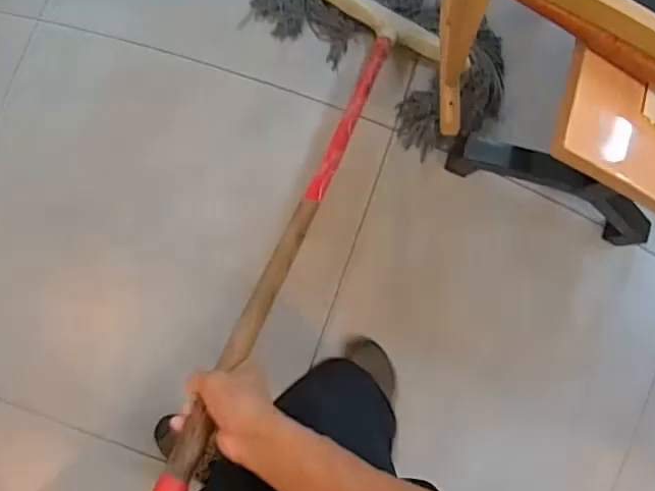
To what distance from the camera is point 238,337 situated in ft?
1.967

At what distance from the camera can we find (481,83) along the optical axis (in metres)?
1.278

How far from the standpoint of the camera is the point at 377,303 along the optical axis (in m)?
1.273

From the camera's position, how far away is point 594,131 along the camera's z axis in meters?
0.562

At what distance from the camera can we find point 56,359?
1.207m

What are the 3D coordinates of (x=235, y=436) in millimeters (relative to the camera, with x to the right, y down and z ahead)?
(-74, 156, 493)

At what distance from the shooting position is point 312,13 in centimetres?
128.1

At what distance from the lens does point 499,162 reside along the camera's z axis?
119.5cm

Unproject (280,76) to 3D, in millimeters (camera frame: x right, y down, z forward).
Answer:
(-92, -351, 1270)

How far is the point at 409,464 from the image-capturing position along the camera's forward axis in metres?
1.245

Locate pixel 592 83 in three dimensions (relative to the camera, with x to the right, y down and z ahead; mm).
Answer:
(260, -166, 567)

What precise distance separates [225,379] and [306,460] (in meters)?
0.105

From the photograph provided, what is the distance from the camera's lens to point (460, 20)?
25.56 inches
